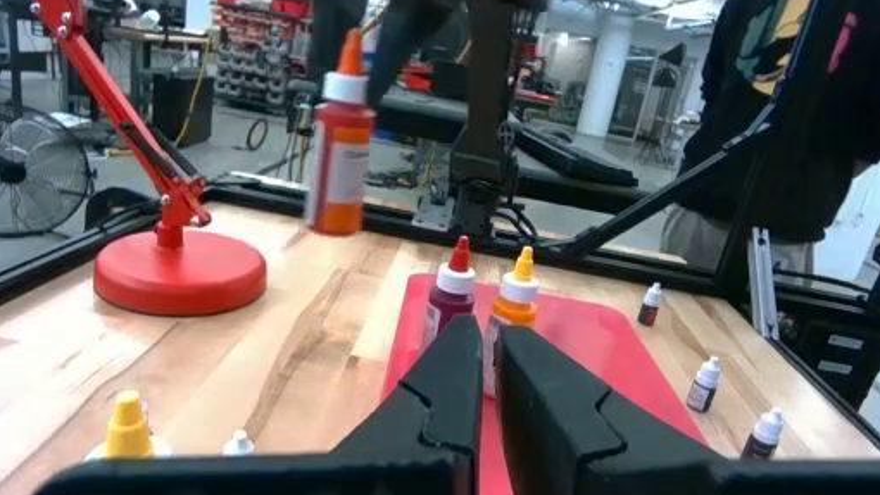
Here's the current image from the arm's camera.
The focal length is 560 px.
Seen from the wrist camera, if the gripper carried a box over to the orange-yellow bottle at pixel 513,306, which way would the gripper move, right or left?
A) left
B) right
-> B
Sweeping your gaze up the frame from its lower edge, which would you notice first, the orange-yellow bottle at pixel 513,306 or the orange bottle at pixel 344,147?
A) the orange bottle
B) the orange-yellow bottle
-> B
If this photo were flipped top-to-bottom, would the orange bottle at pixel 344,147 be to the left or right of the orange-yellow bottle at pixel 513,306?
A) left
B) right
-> A
